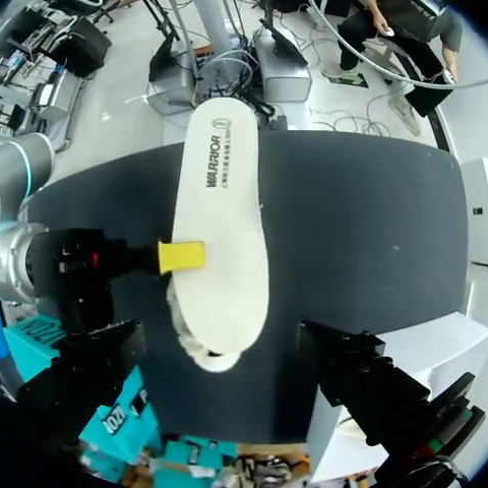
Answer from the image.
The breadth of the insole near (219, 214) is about 7.5 centimetres.
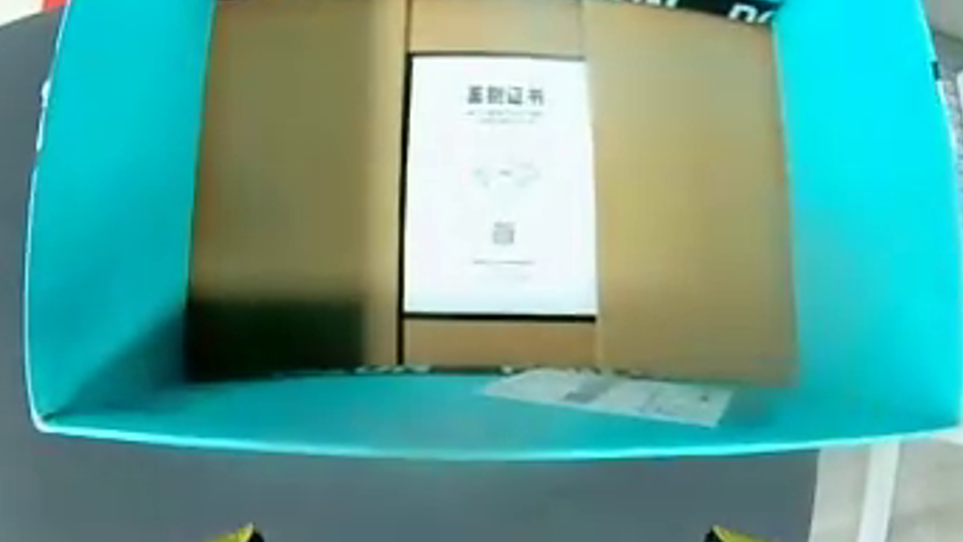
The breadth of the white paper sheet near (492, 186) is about 11.3 centimetres.
